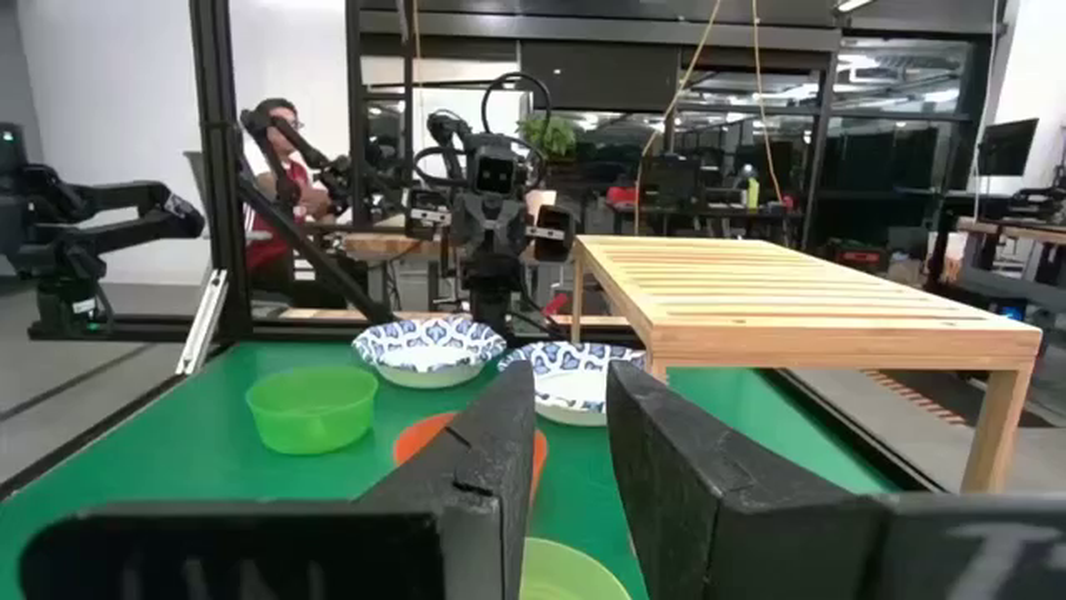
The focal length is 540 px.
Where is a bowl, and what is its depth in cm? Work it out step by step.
Position in the image: (320, 427)
Edge pixels: (253, 414), (372, 407)
Size in pixels = sqrt((372 - 253)^2 + (414 - 407)^2) = 119 px
Actual size: about 9.1 cm
Depth = focal length * actual size / size in pixels = 540 * 9.1 / 119 = 41.3 cm
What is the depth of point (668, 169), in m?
1.831
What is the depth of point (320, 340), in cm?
67.0
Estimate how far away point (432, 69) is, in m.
3.308
